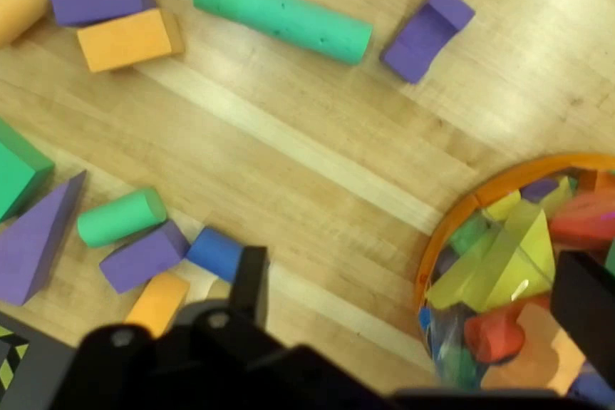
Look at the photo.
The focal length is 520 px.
<question>If a crop box centered on the green cylinder seen at [288, 18] were slid until it was centered on the orange block seen at [162, 298], would it slide left or right?</question>
<answer>left</answer>
<question>If the orange block seen at [162, 298] shifted slightly right in the frame, would the horizontal distance between the orange block seen at [162, 298] and the green cylinder seen at [288, 18] shrink?</question>
<answer>yes</answer>
<question>If the image is covered over from the bottom upward, is the orange block seen at [162, 298] hidden before the yellow block seen at [136, 38]?</question>
<answer>yes</answer>
